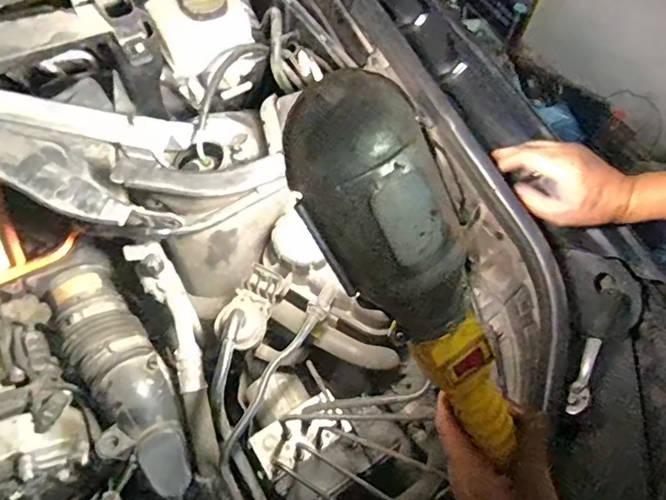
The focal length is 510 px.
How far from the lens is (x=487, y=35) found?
2097mm

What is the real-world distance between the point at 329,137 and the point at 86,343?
1.345 feet

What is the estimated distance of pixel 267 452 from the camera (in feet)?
1.777

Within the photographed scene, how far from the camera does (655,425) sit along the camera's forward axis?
494 millimetres

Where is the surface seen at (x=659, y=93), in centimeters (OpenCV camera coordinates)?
(105.2, -50.3, 164.5)

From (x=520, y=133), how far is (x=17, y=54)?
0.569 meters

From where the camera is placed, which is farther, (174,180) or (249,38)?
(249,38)

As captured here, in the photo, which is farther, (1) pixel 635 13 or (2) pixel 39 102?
(1) pixel 635 13

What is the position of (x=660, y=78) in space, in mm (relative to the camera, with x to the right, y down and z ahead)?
(1056, -554, 1646)

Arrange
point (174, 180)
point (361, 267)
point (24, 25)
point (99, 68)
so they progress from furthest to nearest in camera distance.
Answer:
point (99, 68) → point (24, 25) → point (174, 180) → point (361, 267)

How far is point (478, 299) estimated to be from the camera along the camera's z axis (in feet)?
1.947

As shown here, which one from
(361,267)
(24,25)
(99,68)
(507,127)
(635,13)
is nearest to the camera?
(361,267)

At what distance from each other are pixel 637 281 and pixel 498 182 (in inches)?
7.38

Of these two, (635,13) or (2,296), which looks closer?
(2,296)

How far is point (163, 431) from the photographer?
1.712 feet

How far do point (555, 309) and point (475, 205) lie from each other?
157mm

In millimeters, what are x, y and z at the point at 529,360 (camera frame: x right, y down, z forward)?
(204, 115, 532)

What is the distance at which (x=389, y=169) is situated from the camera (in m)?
0.260

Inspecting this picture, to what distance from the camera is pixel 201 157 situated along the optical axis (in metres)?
0.605

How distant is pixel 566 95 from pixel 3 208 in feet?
5.950

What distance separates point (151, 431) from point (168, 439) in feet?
0.061

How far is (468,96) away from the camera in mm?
653

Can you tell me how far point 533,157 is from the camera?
1.801 feet
